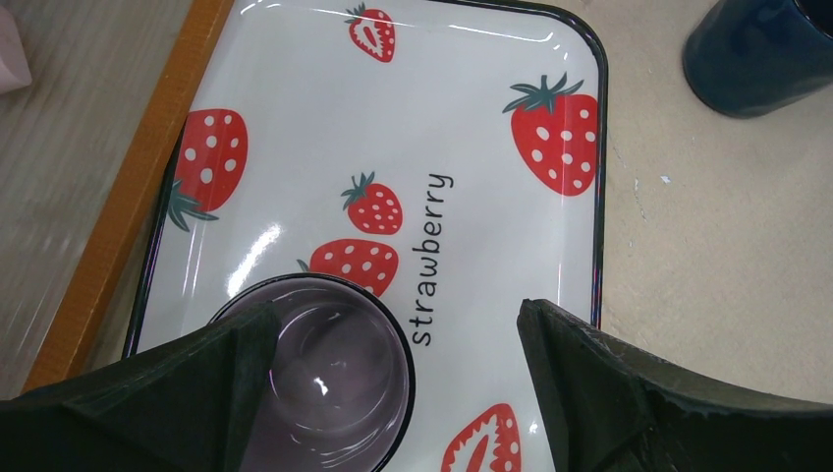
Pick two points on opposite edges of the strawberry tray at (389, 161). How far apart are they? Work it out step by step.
Real size ≈ 26.9 cm
Edge pixels: (170, 165), (600, 270)
Apparent size = √((600 - 170)² + (270 - 165)²) = 443 px
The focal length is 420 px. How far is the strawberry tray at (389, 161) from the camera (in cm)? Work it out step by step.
Depth = focal length × real size / apparent size = 420 × 26.9 / 443 = 25.5 cm
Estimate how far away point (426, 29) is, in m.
0.29
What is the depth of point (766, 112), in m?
0.29
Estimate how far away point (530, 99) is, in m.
0.28
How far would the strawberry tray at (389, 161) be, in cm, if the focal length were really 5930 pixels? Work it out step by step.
Depth = focal length × real size / apparent size = 5930 × 26.9 / 443 = 360.1 cm
